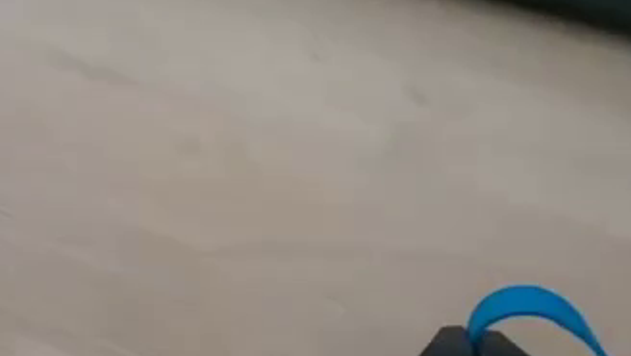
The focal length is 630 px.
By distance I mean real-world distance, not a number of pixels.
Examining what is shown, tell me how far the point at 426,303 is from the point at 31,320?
0.139 m

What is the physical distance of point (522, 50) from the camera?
0.210 meters

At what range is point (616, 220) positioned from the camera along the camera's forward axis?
18.5 centimetres

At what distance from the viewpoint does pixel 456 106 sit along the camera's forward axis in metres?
0.210

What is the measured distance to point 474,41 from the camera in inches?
8.48

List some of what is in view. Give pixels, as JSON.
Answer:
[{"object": "blue rubber band", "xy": [541, 330]}]

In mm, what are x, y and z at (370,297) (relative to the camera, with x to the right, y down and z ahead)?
(18, 39, 200)

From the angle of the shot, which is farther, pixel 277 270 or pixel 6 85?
pixel 6 85

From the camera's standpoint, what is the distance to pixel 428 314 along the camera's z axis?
0.634ft

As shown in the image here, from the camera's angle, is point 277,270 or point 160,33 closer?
point 277,270

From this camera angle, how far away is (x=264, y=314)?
8.20 inches

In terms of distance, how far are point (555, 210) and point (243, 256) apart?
10.5 cm

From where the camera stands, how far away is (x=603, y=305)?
0.179 meters

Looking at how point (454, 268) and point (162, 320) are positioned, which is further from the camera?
point (162, 320)

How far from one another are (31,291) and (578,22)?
0.695ft

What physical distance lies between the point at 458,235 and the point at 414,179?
24 mm

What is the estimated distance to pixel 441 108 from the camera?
0.695 ft

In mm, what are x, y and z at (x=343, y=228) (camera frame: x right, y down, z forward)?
(10, 17, 209)
